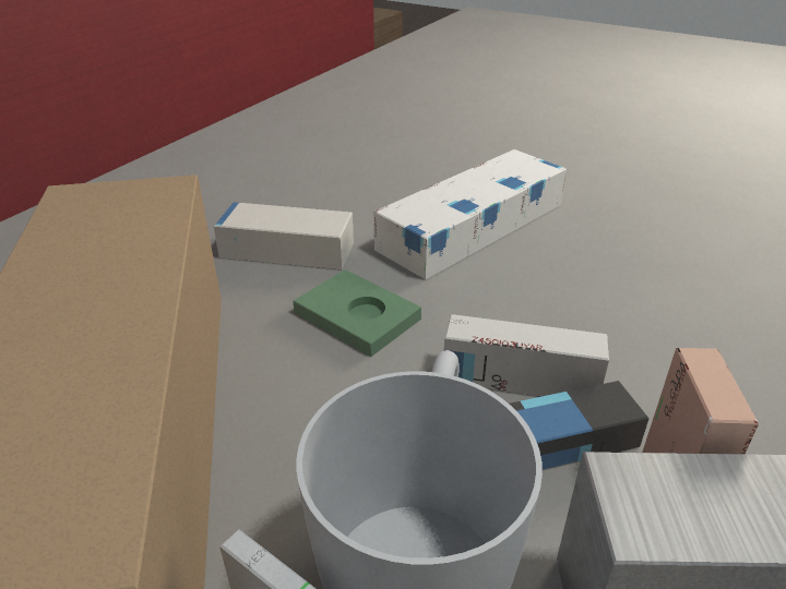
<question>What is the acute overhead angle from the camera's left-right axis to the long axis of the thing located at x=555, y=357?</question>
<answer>12°</answer>
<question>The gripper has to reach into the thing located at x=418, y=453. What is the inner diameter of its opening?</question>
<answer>8 centimetres</answer>
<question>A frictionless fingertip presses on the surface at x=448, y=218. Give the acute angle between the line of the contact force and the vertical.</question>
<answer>0°</answer>
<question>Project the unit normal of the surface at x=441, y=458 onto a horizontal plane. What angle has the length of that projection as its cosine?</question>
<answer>4°</answer>
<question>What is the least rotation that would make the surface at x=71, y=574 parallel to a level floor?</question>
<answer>0°</answer>
